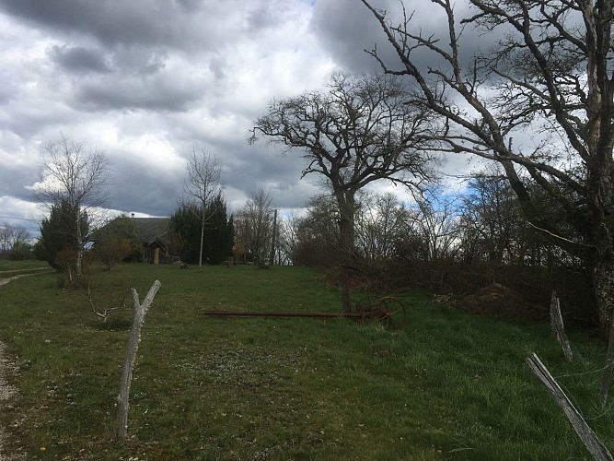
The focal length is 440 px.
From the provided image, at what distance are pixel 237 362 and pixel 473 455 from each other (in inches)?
170

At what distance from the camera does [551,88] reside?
32.6 ft

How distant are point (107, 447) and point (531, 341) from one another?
7936 millimetres

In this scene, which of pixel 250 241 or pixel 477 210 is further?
pixel 250 241

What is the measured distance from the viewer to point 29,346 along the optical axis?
25.8ft

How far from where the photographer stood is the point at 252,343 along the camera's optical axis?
9.01 m

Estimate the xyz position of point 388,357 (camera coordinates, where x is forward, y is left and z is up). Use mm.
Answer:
(7973, -1486, -2296)

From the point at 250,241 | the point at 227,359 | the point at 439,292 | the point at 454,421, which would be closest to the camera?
the point at 454,421

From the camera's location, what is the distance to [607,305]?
9.30 metres

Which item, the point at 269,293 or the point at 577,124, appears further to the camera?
the point at 269,293

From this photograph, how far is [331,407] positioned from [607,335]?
7.12 metres

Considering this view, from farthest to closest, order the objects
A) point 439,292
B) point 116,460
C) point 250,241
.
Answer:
point 250,241 → point 439,292 → point 116,460

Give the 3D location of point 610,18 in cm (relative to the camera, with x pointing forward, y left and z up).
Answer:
(868, -600, 417)

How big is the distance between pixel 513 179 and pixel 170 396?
1011 centimetres

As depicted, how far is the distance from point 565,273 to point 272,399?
8.93 metres

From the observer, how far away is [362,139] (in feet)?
89.8

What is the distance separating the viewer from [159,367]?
23.0 feet

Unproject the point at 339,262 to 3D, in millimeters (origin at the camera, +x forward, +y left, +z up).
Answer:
(21469, -1574, -1551)

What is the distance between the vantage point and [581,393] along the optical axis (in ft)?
19.4

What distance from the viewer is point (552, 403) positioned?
5.32m

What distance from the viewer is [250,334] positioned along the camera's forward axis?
31.9 feet

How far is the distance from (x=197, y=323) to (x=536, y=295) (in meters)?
8.97

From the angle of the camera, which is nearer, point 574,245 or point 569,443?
point 569,443
